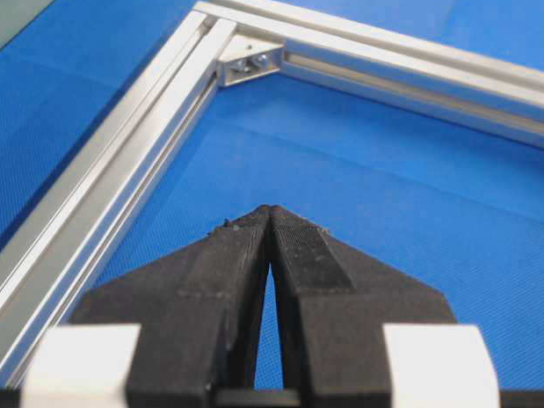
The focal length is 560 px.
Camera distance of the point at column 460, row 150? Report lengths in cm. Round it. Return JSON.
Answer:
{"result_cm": 30}
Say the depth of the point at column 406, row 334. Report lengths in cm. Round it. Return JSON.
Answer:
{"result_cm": 7}
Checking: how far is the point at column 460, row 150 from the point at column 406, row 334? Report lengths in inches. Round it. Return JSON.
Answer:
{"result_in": 10}
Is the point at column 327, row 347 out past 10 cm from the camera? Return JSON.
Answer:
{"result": false}
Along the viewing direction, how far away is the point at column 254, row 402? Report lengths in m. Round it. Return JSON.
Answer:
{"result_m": 0.07}
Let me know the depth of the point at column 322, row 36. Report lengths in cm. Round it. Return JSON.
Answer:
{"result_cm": 30}
